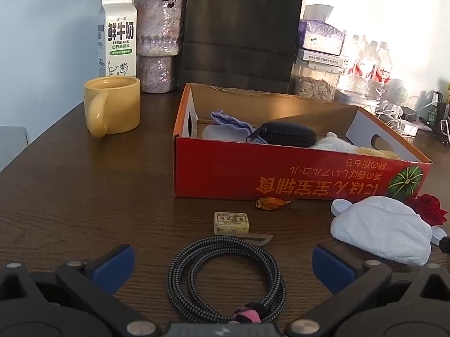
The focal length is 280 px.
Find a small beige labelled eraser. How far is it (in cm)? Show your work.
Pixel: (226, 222)
Opposite edges: (213, 223), (248, 223)
Apparent size = 248 - 213 = 35 px
Physical size ≈ 3.3 cm
Depth = focal length × physical size / apparent size = 280 × 3.3 / 35 = 26.4 cm
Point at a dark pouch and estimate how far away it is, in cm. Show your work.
Pixel: (282, 133)
Opposite edges: (255, 130), (316, 137)
Apparent size = √((316 - 255)² + (137 - 130)²) = 61 px
Physical size ≈ 7.4 cm
Depth = focal length × physical size / apparent size = 280 × 7.4 / 61 = 34.0 cm
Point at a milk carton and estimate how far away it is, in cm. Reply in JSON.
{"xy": [118, 12], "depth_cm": 48.0}
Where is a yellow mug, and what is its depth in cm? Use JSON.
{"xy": [112, 98], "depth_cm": 38.4}
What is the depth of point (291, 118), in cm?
49.4
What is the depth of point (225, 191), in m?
0.296
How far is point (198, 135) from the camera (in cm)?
44.2
